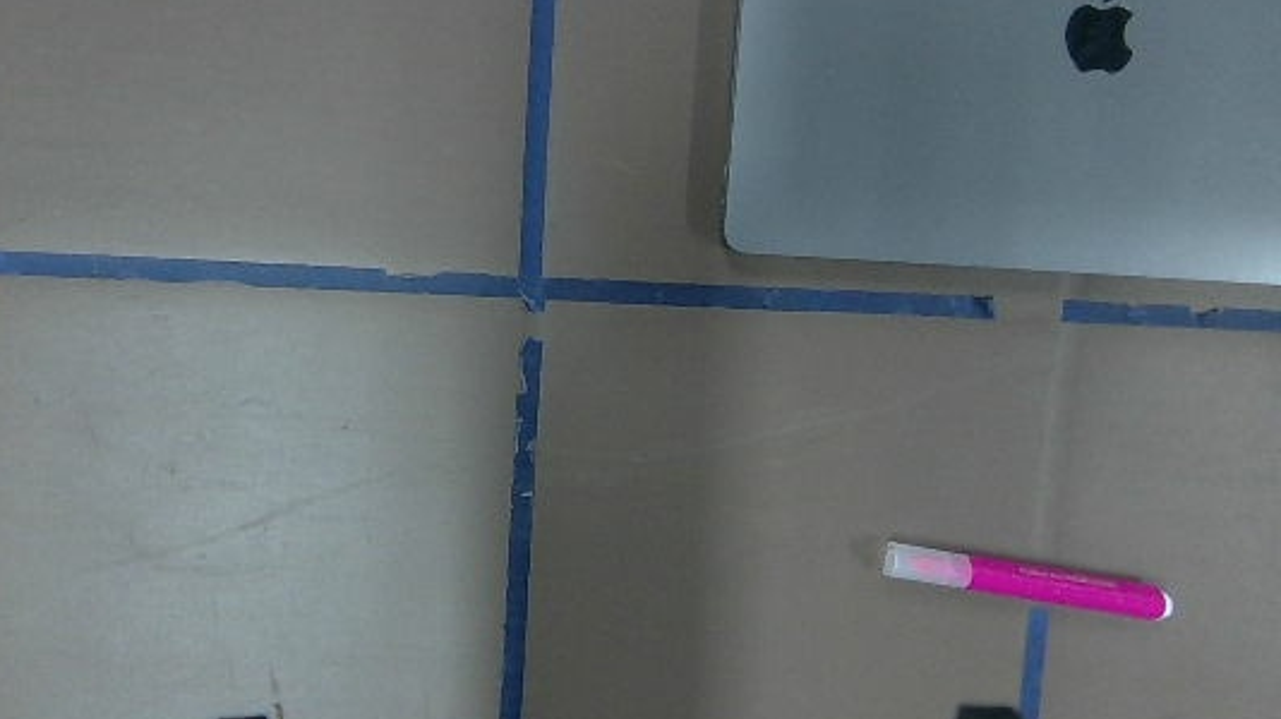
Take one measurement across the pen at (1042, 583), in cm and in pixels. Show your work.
Real size: about 13.6 cm
Endpoints: (884, 556), (1173, 607)
Size in the image = sqrt((1173 - 884)^2 + (607 - 556)^2) = 293 px
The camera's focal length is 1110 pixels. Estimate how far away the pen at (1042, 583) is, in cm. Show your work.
Depth = focal length * real size / size in the image = 1110 * 13.6 / 293 = 51.5 cm
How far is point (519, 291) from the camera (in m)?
0.477
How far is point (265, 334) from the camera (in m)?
0.472
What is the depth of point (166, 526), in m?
0.478
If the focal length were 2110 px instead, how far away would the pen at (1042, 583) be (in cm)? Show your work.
Depth = focal length * real size / size in the image = 2110 * 13.6 / 293 = 97.9 cm
